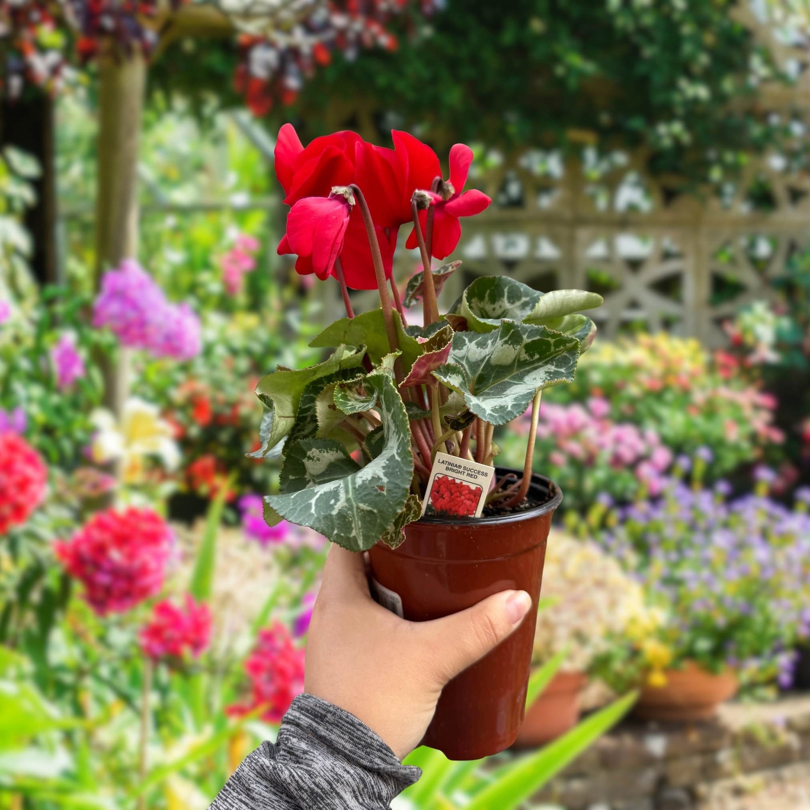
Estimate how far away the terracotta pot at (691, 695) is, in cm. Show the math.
Opposite edges: (642, 690), (736, 690)
True size ~ 30.3 cm
Apparent size = 736 - 642 = 94 px
Focal length ~ 840 px
Depth = focal length * true size / apparent size = 840 * 30.3 / 94 = 270.8 cm
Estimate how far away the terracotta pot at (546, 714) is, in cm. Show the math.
Opposite edges: (582, 672), (522, 748)
True size ~ 28.7 cm
Apparent size = sqrt((582 - 522)**2 + (748 - 672)**2) = 97 px
Depth = focal length * true size / apparent size = 840 * 28.7 / 97 = 248.5 cm
